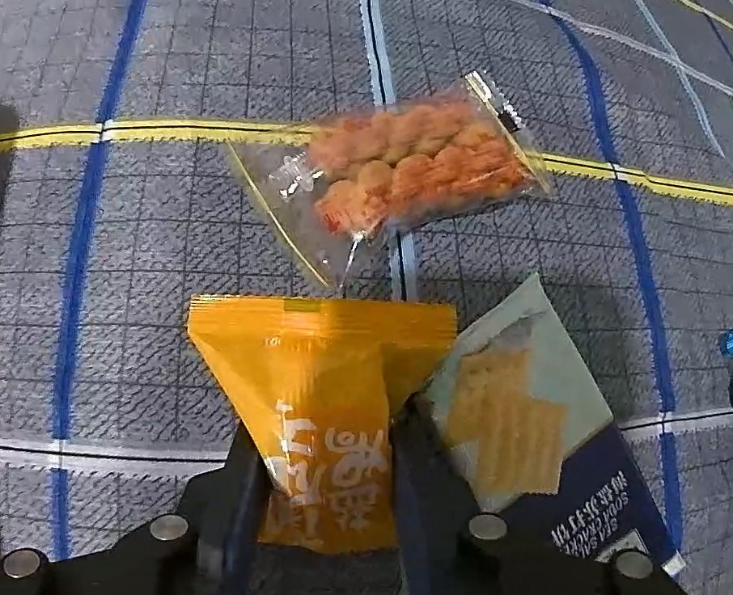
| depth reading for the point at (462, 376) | 5 in |
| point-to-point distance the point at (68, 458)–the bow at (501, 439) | no bow in this image |
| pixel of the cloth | (187, 24) |
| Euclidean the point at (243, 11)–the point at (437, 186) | 5 in |
